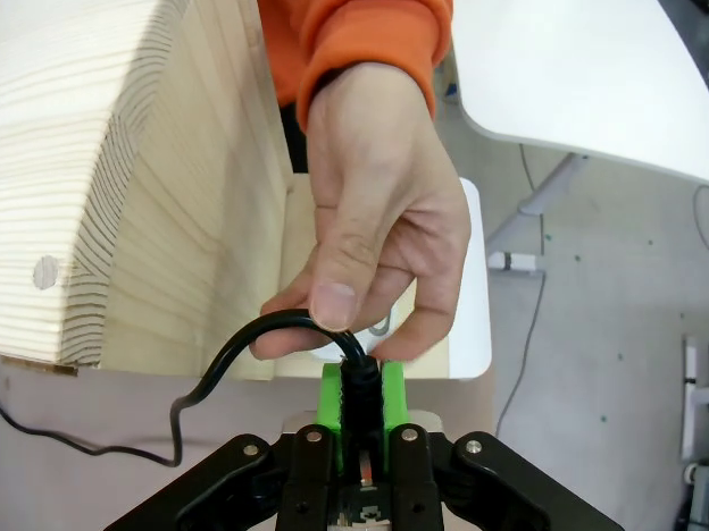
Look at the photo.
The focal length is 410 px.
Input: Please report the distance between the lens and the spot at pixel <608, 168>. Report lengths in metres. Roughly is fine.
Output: The spot at pixel <608, 168> sits about 1.52 m away.
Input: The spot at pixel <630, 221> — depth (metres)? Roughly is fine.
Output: Looks like 1.46 m.
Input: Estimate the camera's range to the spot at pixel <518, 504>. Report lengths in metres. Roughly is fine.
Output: 0.08 m or so.
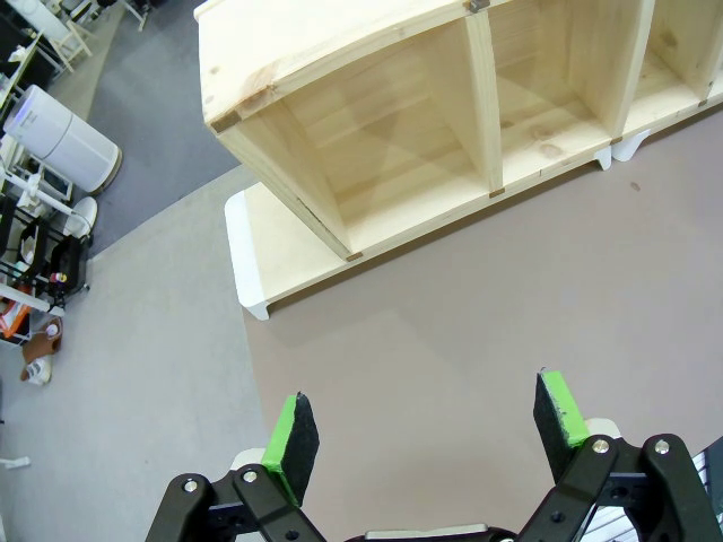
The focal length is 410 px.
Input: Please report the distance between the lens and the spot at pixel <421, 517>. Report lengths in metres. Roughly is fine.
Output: The spot at pixel <421, 517> sits about 0.43 m away.
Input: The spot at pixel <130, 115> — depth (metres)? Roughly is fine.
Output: Looks like 2.39 m.
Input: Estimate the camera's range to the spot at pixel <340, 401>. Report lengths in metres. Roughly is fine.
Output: 0.51 m or so.
